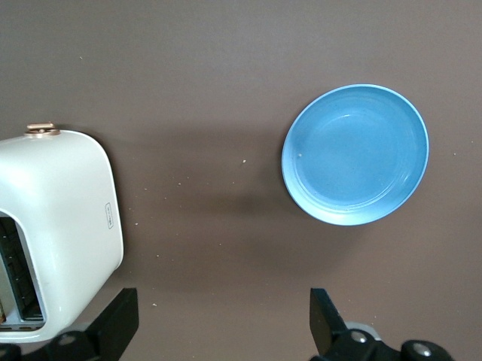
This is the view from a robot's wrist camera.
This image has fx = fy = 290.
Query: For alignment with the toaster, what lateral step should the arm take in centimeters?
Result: Something like 18.4 centimetres to the left.
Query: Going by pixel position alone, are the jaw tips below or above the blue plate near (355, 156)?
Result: In the picture, the jaw tips are below the blue plate near (355, 156).
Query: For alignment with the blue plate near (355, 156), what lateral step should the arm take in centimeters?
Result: Something like 17.0 centimetres to the right.
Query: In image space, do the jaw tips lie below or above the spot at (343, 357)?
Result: In the photo, the jaw tips are above the spot at (343, 357).
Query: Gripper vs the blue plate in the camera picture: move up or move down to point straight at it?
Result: Move the hand up.
